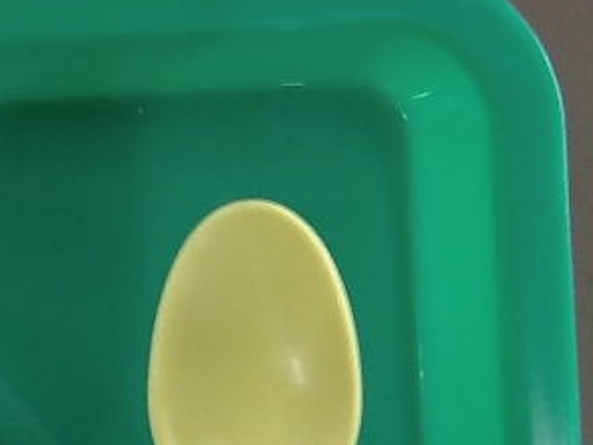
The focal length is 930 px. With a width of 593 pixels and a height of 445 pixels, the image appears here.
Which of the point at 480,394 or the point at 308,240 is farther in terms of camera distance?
the point at 480,394

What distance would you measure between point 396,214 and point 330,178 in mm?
17

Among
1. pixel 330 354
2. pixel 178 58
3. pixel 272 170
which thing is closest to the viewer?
pixel 330 354

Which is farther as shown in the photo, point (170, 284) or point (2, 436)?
point (2, 436)

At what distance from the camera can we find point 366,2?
0.605ft

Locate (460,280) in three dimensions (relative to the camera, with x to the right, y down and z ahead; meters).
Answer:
(0.035, 0.012, 0.209)

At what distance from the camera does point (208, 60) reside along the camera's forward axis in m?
0.199

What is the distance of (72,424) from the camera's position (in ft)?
0.701

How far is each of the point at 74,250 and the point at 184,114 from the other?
0.133ft

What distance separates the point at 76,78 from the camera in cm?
20.0

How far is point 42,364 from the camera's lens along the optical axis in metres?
0.212

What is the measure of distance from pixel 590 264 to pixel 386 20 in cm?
8.3

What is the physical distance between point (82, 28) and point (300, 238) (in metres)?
0.062

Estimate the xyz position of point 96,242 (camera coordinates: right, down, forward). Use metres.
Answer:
(-0.046, 0.005, 0.211)

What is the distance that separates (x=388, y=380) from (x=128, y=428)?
0.061 m

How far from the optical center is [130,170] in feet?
0.693

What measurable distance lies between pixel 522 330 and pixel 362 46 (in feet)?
0.218

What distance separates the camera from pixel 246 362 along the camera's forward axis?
0.154m

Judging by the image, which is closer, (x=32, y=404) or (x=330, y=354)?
(x=330, y=354)

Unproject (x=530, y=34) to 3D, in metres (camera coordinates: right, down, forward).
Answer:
(0.046, -0.037, 0.189)

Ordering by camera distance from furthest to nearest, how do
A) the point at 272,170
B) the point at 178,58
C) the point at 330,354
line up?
the point at 272,170 > the point at 178,58 > the point at 330,354

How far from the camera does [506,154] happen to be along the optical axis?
0.193 meters

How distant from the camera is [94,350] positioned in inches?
8.39
